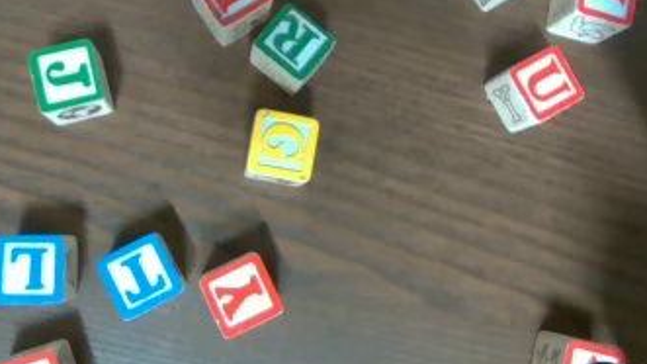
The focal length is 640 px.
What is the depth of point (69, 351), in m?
0.300
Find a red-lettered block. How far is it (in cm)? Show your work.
Location: (241, 292)
Endpoints: (226, 265), (255, 325)
Size in pixels = sqrt((255 - 226)^2 + (325 - 265)^2) = 67 px
Actual size: about 3.0 cm
Depth = focal length * actual size / size in pixels = 640 * 3.0 / 67 = 28.7 cm
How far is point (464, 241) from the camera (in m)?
0.328
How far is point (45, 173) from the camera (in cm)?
31.5
